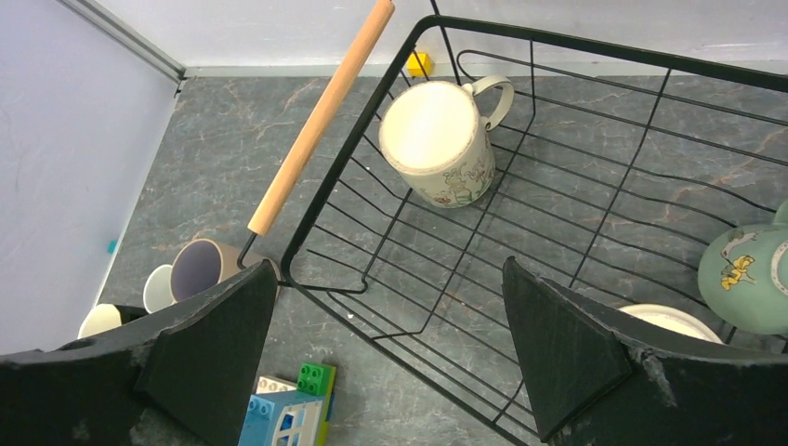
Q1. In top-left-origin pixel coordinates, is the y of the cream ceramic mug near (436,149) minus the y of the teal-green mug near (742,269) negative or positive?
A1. negative

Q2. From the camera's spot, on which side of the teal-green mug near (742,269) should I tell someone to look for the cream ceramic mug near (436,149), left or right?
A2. left

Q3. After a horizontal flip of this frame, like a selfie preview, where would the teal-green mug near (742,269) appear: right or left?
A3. left

